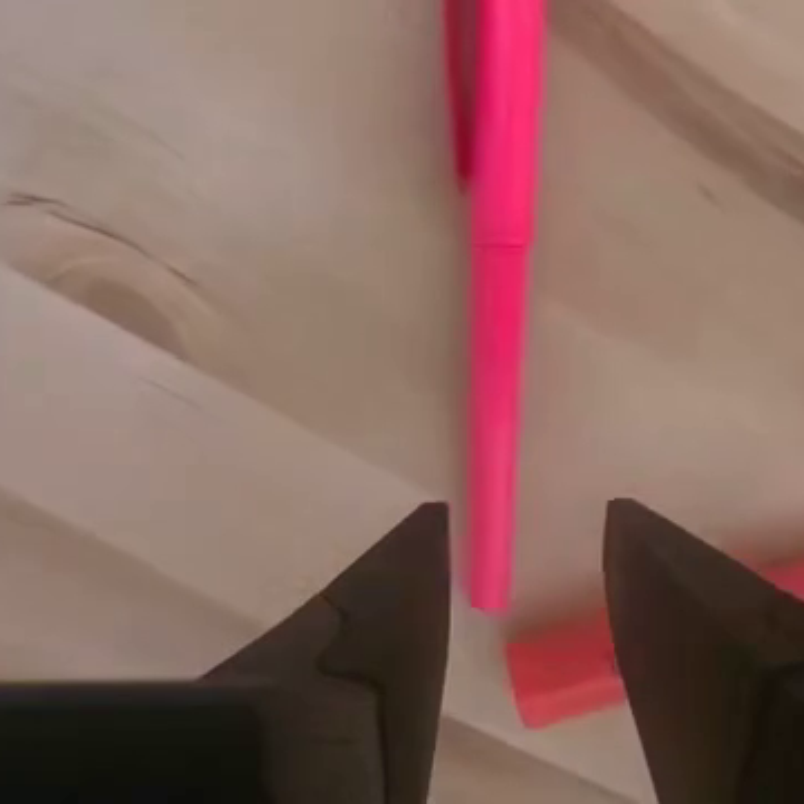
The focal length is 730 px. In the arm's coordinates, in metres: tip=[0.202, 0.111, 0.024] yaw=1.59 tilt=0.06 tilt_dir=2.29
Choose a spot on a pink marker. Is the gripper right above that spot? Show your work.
Pink marker: at (492, 249)
Going straight down, the gripper lands at: (509, 442)
Error right in the image ≈ -0.004 m
Error up in the image ≈ 0.038 m
Image right, in the arm's axes = (cos(yaw), sin(yaw)) = (cos(1.59), sin(1.59)) = (-0.019, 1.000)
Image up, in the arm's axes = (-sin(yaw), cos(yaw)) = (-1.000, -0.019)
Move = error right × image right + error up × image up = -0.004 × (-0.019, 1.000) + 0.038 × (-1.000, -0.019) = (-0.038, -0.005) m
New position = tip + move = (0.202, 0.111) + (-0.038, -0.005) = (0.164, 0.106) m
Length of the move = √((-0.038)² + (-0.005)²) = 0.038 m
Lined up (within 0.02 m)? 0.038 ≥ 0.02, so no
